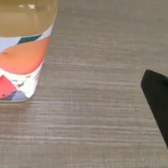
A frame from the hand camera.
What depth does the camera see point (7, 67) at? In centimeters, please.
18.3
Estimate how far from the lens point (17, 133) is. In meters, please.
0.242
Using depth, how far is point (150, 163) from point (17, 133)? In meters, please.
0.135
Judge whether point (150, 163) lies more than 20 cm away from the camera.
Yes.
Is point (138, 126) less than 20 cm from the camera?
No.
